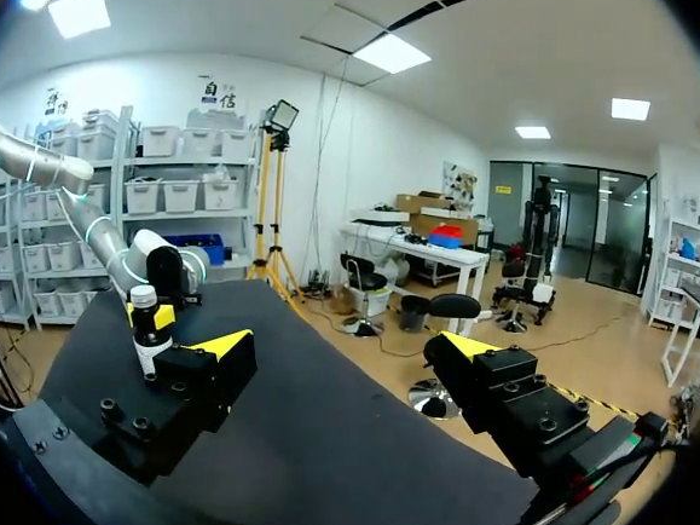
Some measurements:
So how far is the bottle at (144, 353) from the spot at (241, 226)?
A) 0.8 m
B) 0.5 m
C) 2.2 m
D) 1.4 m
C) 2.2 m
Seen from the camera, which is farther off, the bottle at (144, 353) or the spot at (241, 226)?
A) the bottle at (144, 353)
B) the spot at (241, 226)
B) the spot at (241, 226)
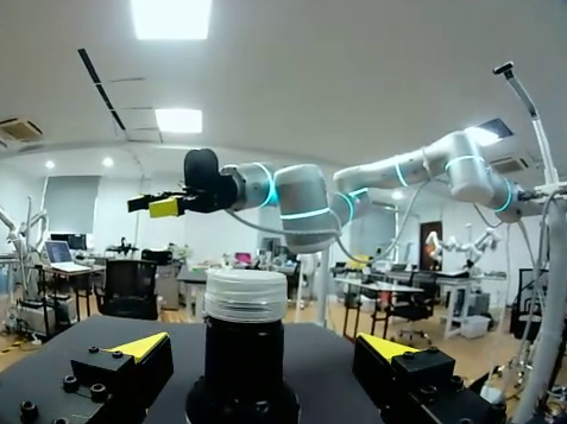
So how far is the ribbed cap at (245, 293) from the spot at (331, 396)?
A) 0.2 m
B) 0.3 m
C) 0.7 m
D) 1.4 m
B) 0.3 m
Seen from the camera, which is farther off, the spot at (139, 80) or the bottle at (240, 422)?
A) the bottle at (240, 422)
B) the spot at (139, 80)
B) the spot at (139, 80)
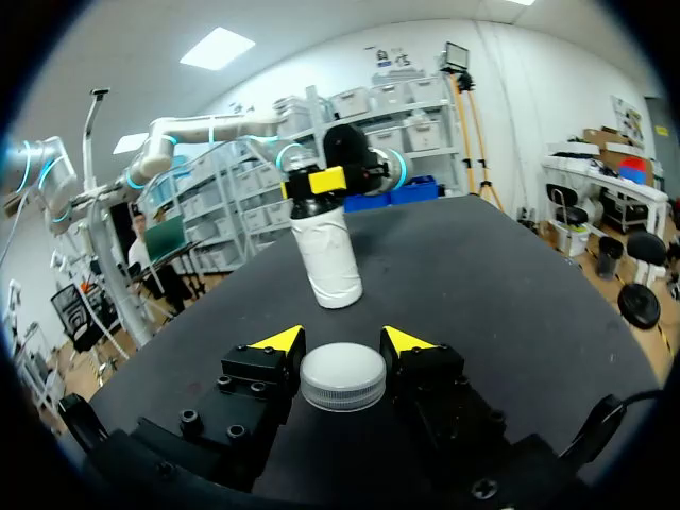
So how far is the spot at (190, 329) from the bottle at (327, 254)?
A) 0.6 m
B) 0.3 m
B) 0.3 m
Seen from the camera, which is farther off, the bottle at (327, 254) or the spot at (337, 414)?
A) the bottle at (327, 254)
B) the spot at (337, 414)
A) the bottle at (327, 254)
